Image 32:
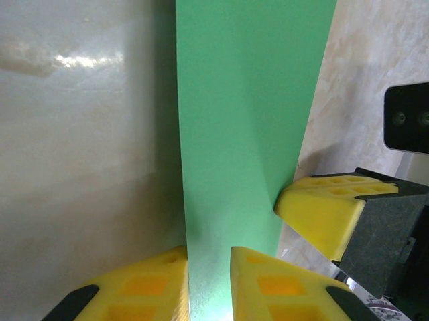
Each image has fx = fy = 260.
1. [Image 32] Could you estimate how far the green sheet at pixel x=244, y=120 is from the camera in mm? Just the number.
103
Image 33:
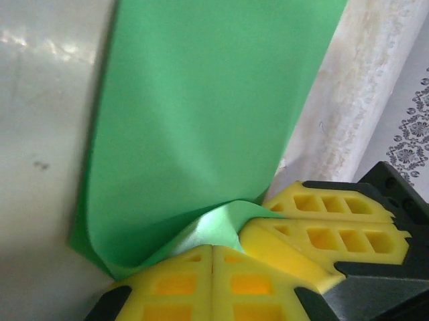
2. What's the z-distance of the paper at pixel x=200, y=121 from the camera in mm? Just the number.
67
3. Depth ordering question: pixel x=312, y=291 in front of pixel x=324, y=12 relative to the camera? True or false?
true
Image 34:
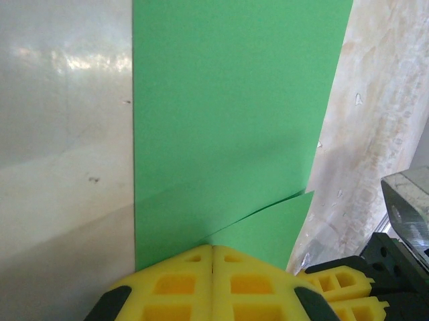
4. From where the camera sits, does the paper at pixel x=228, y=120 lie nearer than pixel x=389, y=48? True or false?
true
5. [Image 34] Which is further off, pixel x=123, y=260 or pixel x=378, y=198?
pixel x=378, y=198
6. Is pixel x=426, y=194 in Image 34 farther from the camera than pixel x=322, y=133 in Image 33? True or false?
false
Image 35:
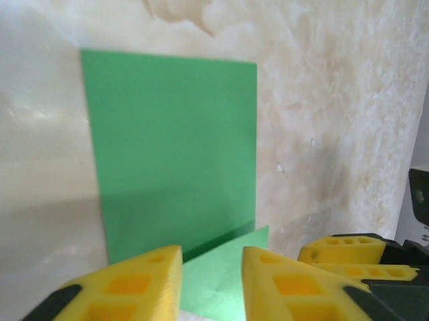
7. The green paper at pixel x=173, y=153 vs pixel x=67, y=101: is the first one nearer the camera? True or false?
false
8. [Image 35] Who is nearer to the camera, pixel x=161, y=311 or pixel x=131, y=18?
pixel x=161, y=311
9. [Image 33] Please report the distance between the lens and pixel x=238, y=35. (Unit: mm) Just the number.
66
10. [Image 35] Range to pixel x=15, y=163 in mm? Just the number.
86
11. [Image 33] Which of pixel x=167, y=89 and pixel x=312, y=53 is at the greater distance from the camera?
pixel x=312, y=53
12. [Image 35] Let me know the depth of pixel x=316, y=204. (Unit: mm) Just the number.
250
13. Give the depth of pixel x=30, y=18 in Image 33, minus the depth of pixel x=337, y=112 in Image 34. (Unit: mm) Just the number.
-111
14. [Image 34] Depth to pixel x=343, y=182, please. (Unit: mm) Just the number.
195
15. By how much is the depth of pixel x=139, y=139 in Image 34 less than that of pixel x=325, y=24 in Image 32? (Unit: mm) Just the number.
61
